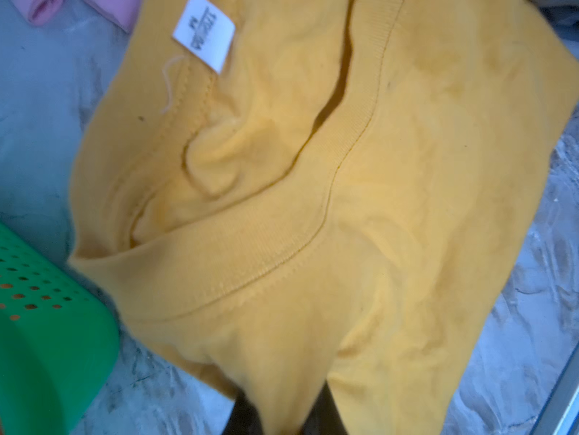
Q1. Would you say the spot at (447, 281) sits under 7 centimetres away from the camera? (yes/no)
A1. no

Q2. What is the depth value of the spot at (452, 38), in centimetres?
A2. That's 13.7 centimetres.

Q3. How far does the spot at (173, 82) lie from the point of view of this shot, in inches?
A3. I'd say 3.5 inches.

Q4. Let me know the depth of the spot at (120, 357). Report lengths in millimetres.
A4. Somewhere near 167 millimetres.

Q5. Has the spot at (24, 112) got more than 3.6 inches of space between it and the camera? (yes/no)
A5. yes

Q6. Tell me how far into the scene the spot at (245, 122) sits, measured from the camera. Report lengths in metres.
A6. Around 0.097 metres.

